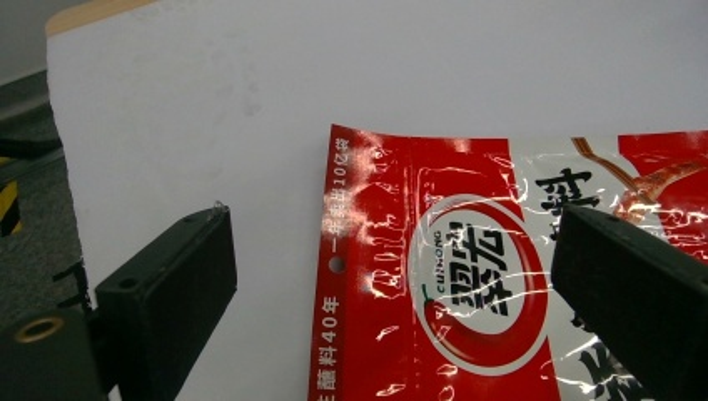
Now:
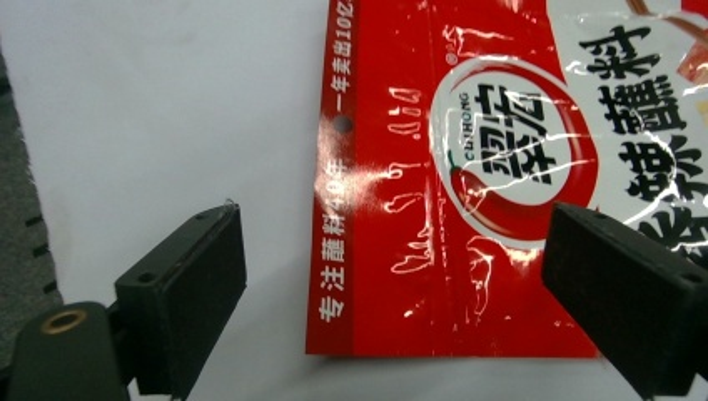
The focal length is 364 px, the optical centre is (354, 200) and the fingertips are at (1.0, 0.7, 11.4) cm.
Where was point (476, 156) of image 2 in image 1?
[446, 289]
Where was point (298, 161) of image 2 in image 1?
[301, 289]
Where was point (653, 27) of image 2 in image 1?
[594, 172]
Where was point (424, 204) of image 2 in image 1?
[401, 332]
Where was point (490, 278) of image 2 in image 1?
out of view
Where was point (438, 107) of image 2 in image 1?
[416, 243]
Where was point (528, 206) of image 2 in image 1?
[489, 335]
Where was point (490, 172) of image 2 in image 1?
[457, 304]
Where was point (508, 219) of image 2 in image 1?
[472, 347]
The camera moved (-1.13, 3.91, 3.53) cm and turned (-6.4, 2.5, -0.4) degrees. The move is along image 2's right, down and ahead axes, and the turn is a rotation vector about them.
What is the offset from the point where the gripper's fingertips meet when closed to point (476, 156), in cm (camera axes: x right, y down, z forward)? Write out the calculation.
Match in image 1: (446, 289)
Lens distortion: small
With the camera's turn undone = (446, 289) rotated by (6.4, -2.5, 0.4) degrees = (427, 247)
Parallax in y = 247 - 156 = 91 px
Pixels from centre = 247 - 200 = 47 px
Depth = (focal length × move down - pixels from centre × move ahead) / parallax = (364 × 3.91 - 47 × 3.53) / 91 = (1423.24 - 165.91) / 91 = 1257.33 / 91 = 13.8 cm
Right of the camera = (x - centre x) × depth / focal length = (476 - 354) × 13.8 / 364 = 4.6 cm
Down from the camera = (y - centre y) × depth / focal length = (156 - 200) × 13.8 / 364 = -1.7 cm
Offset = (right, down, depth) - fingertips = (4.6, -1.7, 13.8) - (1.0, 0.7, 11.4) = (3.6, -2.4, 2.4) cm
Would closing now pinch that exact spot? no
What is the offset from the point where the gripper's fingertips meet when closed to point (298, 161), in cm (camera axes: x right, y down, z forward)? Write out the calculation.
Match in image 1: (301, 289)
Lens distortion: small
With the camera's turn undone = (301, 289) rotated by (6.4, -2.5, 0.4) degrees = (285, 247)
Parallax in y = 247 - 161 = 86 px
Pixels from centre = 247 - 200 = 47 px
Depth = (focal length × move down - pixels from centre × move ahead) / parallax = (364 × 3.91 - 47 × 3.53) / 86 = (1423.24 - 165.91) / 86 = 1257.33 / 86 = 14.6 cm
Right of the camera = (x - centre x) × depth / focal length = (298 - 354) × 14.6 / 364 = -2.2 cm
Down from the camera = (y - centre y) × depth / focal length = (161 - 200) × 14.6 / 364 = -1.6 cm
Offset = (right, down, depth) - fingertips = (-2.2, -1.6, 14.6) - (1.0, 0.7, 11.4) = (-3.2, -2.3, 3.2) cm
Would closing now pinch that exact spot? no
